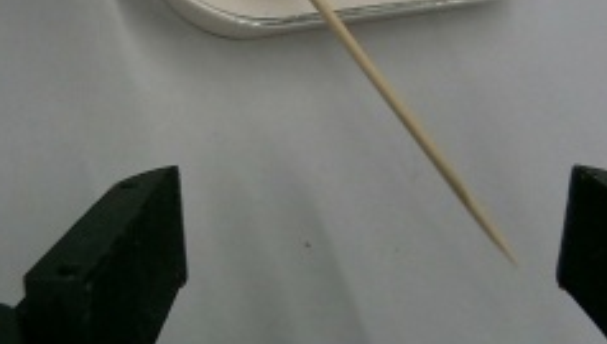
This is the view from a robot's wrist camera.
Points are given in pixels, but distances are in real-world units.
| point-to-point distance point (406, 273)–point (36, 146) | 4.0 inches |
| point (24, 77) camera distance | 5.4 inches |
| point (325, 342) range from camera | 5.6 inches |
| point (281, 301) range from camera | 5.6 inches |
